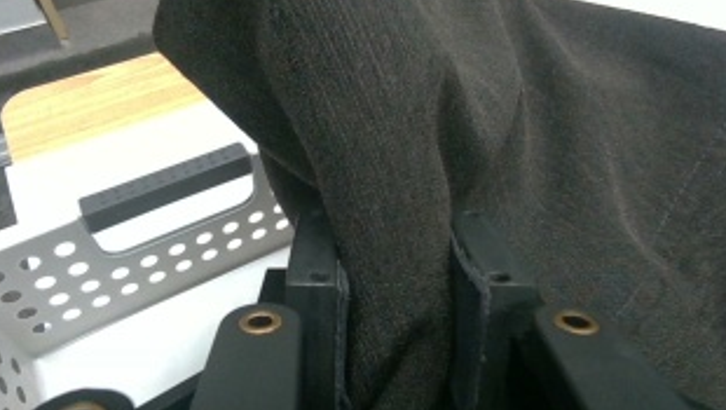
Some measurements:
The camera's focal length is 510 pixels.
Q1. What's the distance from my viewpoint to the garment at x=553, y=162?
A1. 17.6 cm

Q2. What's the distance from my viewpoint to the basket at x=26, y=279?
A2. 22.1 cm

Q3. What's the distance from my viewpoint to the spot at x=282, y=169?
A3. 12.0 cm

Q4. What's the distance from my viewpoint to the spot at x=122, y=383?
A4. 25.4 cm

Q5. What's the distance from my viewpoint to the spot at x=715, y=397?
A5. 14.7 cm

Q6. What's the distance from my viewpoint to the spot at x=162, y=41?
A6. 9.1 cm

